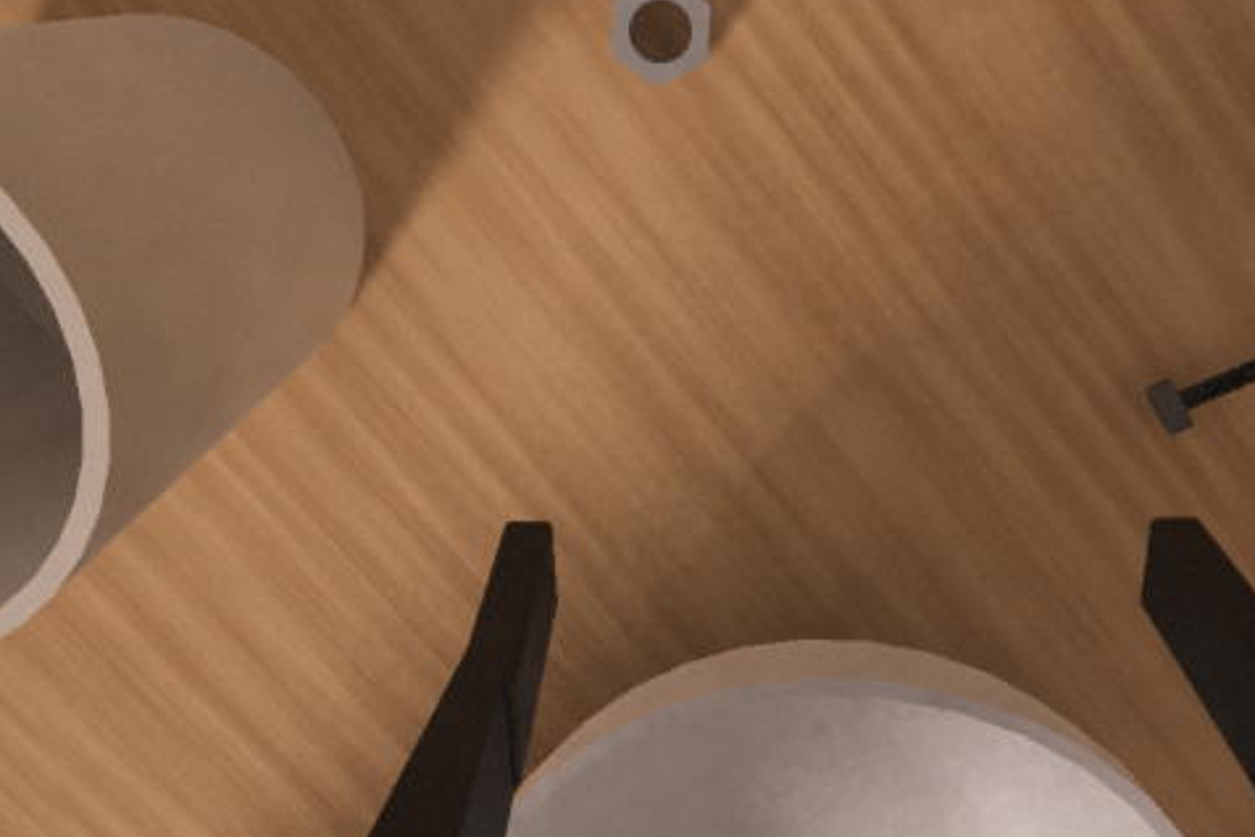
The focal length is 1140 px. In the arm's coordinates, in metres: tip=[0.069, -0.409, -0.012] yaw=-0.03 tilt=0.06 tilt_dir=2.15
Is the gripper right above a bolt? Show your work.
Bolt: pixel (1201, 393)
Going straight down, the gripper lands at: (817, 381)
Gap right in the picture ≈ 0.067 m
Gap up in the picture ≈ 0.000 m
Picture right, in the arm's axes = (cos(yaw), sin(yaw)) = (cos(-0.03), sin(-0.03)) = (1.000, -0.030)
Picture up, in the arm's axes = (-sin(yaw), cos(yaw)) = (0.030, 1.000)
Move = gap right × picture right + gap up × picture up = 0.067 × (1.000, -0.030) + 0.000 × (0.030, 1.000) = (0.067, -0.002) m
Goal = tip + move = (0.069, -0.409) + (0.067, -0.002) = (0.136, -0.411) m
Distance to move = √(0.067² + (-0.002)²) = 0.067 m
Lined up (within 0.02 m)? 0.067 ≥ 0.02, so no
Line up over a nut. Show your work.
Nut: pixel (635, 53)
Going straight down, the gripper lands at: (817, 381)
Gap right in the picture ≈ -0.032 m
Gap up in the picture ≈ 0.061 m
Picture right, in the arm's axes = (cos(yaw), sin(yaw)) = (cos(-0.03), sin(-0.03)) = (1.000, -0.030)
Picture up, in the arm's axes = (-sin(yaw), cos(yaw)) = (0.030, 1.000)
Move = gap right × picture right + gap up × picture up = -0.032 × (1.000, -0.030) + 0.061 × (0.030, 1.000) = (-0.030, 0.062) m
Goal = tip + move = (0.069, -0.409) + (-0.030, 0.062) = (0.039, -0.347) m
Distance to move = √((-0.030)² + 0.062²) = 0.069 m
Lined up before the move (within 0.02 m)? 0.069 ≥ 0.02, so no
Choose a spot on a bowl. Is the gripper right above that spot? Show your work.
Bowl: pixel (840, 798)
Going straight down, the gripper lands at: (817, 381)
Gap right in the picture ≈ 0.006 m
Gap up in the picture ≈ -0.090 m
Picture right, in the arm's axes = (cos(yaw), sin(yaw)) = (cos(-0.03), sin(-0.03)) = (1.000, -0.030)
Picture up, in the arm's axes = (-sin(yaw), cos(yaw)) = (0.030, 1.000)
Move = gap right × picture right + gap up × picture up = 0.006 × (1.000, -0.030) + (-0.090) × (0.030, 1.000) = (0.003, -0.090) m
Goal = tip + move = (0.069, -0.409) + (0.003, -0.090) = (0.072, -0.499) m
Distance to move = √(0.003² + (-0.090)²) = 0.090 m
Lined up (within 0.02 m)? 0.090 ≥ 0.02, so no
